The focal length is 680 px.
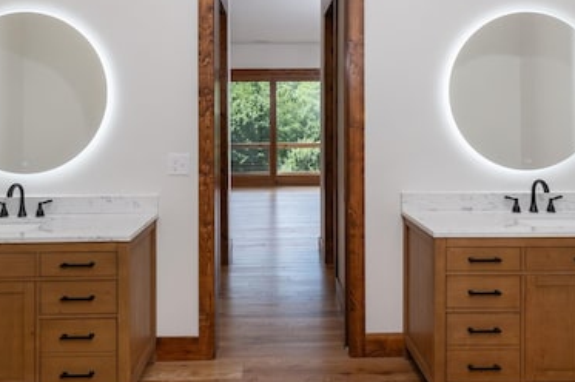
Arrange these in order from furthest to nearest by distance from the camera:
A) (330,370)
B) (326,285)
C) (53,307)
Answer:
(326,285) → (330,370) → (53,307)

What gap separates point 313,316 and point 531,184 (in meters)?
1.55

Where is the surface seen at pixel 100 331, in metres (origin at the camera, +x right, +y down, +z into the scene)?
(-0.75, 0.57, 2.73)

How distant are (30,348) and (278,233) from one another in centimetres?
484

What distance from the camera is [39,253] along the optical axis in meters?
2.71

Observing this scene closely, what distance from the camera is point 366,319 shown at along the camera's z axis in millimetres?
3484

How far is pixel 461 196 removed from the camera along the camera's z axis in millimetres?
3439

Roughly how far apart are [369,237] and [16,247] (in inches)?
66.8

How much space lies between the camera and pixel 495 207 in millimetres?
3442

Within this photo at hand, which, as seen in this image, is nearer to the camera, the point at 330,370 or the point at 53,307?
the point at 53,307

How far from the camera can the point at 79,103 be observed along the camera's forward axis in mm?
3379

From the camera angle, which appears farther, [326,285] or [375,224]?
[326,285]

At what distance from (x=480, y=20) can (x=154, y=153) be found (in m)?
1.79

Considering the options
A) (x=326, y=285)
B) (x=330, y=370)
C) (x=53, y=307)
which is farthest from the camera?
(x=326, y=285)

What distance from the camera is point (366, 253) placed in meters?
3.48

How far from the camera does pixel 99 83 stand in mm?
3375

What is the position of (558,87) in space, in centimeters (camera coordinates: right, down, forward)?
(140, -54, 349)

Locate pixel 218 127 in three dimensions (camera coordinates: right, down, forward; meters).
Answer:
(-0.52, -0.48, 5.07)

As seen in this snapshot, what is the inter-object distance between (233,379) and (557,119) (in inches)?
82.6

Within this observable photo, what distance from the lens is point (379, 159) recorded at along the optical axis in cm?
346

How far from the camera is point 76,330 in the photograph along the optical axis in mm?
2727

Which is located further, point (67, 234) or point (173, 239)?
point (173, 239)

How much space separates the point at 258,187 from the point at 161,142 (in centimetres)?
942
